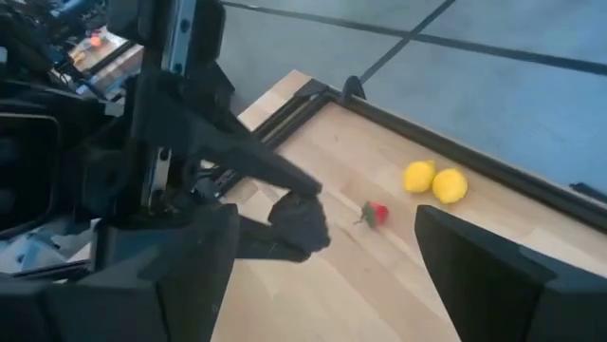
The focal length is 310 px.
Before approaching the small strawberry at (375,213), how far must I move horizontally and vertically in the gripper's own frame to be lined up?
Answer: Move the gripper 9.4 centimeters to the right and 16.0 centimeters down.
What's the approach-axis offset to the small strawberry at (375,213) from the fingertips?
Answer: 30.2 centimeters forward.
